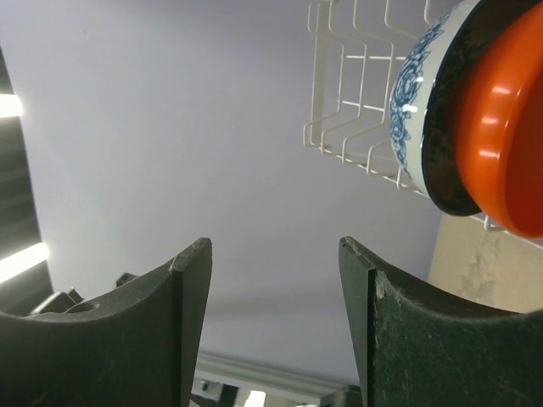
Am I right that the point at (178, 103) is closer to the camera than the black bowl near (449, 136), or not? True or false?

False

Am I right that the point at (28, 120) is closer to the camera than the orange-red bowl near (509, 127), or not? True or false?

False

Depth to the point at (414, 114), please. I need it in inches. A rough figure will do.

6in

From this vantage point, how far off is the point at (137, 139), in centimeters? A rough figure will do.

70cm

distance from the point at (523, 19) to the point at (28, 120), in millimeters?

927mm

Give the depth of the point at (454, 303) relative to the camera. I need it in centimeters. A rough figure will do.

8cm

